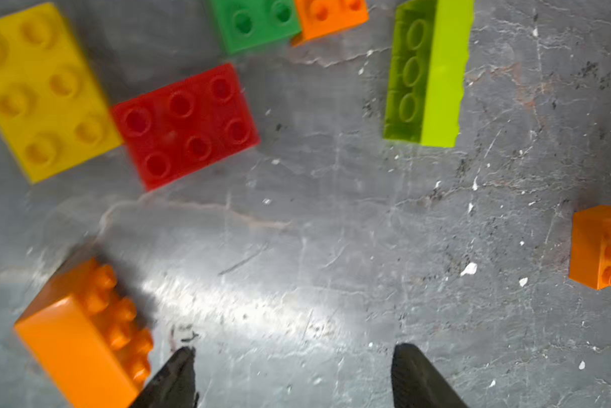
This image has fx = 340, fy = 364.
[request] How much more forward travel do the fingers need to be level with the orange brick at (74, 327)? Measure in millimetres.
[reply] 20 millimetres in the pointing direction.
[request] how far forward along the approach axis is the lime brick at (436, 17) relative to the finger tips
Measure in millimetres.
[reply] Around 95 millimetres to go.
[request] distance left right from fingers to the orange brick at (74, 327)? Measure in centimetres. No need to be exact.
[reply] 8 centimetres left or so.
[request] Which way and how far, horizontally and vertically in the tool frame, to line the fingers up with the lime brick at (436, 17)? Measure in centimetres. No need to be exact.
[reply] It's 6 centimetres right and 8 centimetres up.
